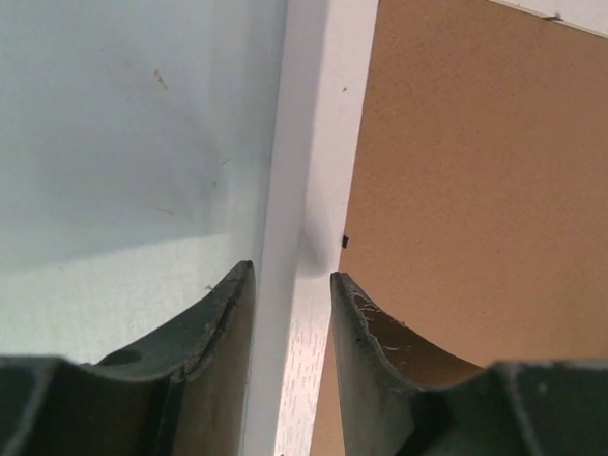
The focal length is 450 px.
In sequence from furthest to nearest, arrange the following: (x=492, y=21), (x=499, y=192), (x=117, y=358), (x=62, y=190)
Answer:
1. (x=499, y=192)
2. (x=492, y=21)
3. (x=62, y=190)
4. (x=117, y=358)

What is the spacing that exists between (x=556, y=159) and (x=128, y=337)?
0.213 m

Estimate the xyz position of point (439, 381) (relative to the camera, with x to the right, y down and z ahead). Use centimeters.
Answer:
(2.0, 2.3, 6.7)

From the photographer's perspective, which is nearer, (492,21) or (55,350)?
(55,350)

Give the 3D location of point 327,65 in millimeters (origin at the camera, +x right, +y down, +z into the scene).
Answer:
(7, -48, 133)

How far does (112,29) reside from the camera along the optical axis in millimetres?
120

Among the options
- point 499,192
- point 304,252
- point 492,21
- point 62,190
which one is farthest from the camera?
point 499,192

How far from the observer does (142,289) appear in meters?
0.147

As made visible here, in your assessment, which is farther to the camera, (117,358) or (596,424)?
(117,358)

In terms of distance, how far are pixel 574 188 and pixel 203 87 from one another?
0.206m

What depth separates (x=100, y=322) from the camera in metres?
0.143

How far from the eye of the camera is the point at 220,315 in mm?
99

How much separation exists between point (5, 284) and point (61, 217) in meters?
0.025

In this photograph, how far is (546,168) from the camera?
22.2cm

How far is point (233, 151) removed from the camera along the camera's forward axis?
14.8cm

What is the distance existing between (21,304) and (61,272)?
0.047 ft

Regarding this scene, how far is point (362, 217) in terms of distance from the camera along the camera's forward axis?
6.83 inches

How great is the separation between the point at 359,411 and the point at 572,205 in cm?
22.0

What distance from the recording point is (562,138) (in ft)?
0.725

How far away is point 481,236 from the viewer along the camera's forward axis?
0.702 ft

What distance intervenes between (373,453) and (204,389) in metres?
0.029

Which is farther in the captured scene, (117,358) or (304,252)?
(304,252)

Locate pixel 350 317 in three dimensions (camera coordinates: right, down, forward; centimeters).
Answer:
(1.1, 2.0, 10.1)
